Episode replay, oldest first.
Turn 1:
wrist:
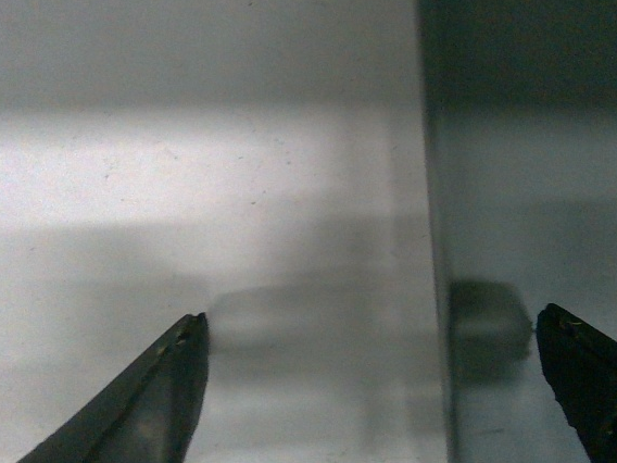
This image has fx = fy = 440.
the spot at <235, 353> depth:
10.6 centimetres
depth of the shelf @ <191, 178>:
10.7 centimetres
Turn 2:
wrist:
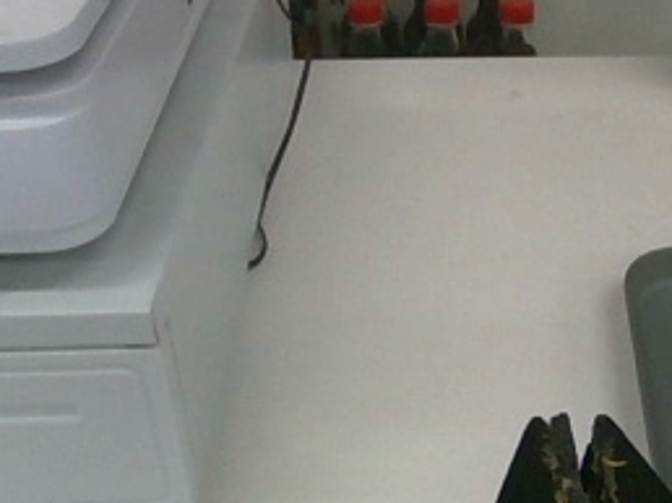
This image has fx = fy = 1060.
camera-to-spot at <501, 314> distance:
50.2 centimetres
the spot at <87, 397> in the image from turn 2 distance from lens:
36.2 centimetres
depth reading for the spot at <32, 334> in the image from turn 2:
34.8 centimetres
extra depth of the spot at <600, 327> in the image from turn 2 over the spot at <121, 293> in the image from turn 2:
13.7 centimetres
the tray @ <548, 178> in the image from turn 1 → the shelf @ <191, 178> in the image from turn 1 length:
8.7 centimetres
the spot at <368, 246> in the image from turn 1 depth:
10.5 centimetres
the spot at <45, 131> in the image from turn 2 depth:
32.5 centimetres
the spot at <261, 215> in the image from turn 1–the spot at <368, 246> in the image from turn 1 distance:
2.7 centimetres
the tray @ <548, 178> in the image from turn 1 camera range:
10.4 centimetres
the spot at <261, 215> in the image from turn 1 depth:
10.6 centimetres
